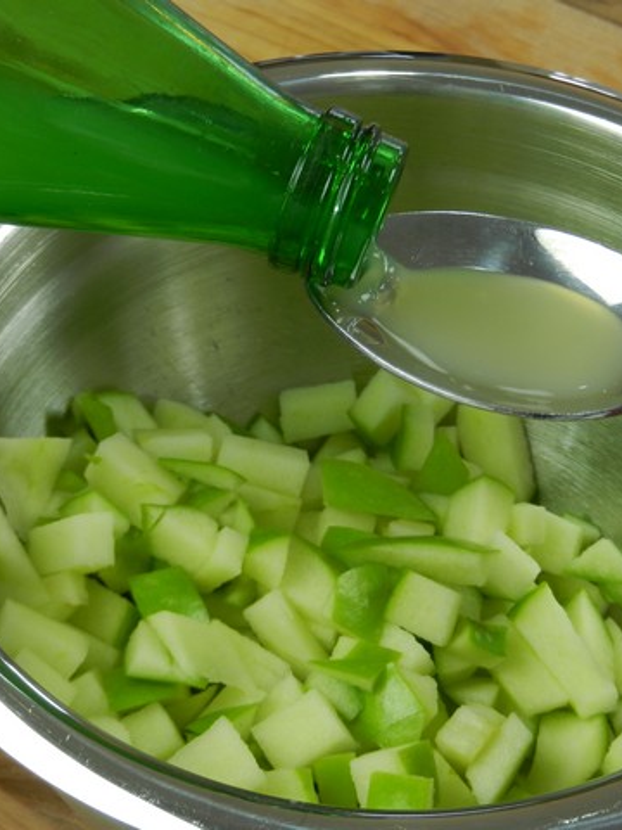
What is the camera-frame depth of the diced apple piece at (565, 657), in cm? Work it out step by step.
Edges: (527, 596), (606, 713)
True size across the line of sight ≈ 2.7 cm
Size in the image = √((606 - 527)² + (713 - 596)²) = 141 px
Focal length ≈ 1440 px
Distance from the camera = focal length × true size / size in the image = 1440 × 2.7 / 141 = 27.6 cm
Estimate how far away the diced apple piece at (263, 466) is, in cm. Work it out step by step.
Edges: (217, 452), (307, 476)
True size across the line of sight ≈ 2.0 cm
Size in the image = √((307 - 217)² + (476 - 452)²) = 93 px
Distance from the camera = focal length × true size / size in the image = 1440 × 2.0 / 93 = 31.0 cm
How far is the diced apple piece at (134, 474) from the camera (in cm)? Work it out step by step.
Edges: (101, 441), (171, 505)
True size across the line of sight ≈ 1.9 cm
Size in the image = √((171 - 101)² + (505 - 441)²) = 95 px
Distance from the camera = focal length × true size / size in the image = 1440 × 1.9 / 95 = 28.8 cm
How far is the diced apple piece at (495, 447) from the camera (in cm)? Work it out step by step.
Edges: (456, 412), (533, 471)
True size across the line of sight ≈ 2.2 cm
Size in the image = √((533 - 456)² + (471 - 412)²) = 97 px
Distance from the camera = focal length × true size / size in the image = 1440 × 2.2 / 97 = 32.7 cm
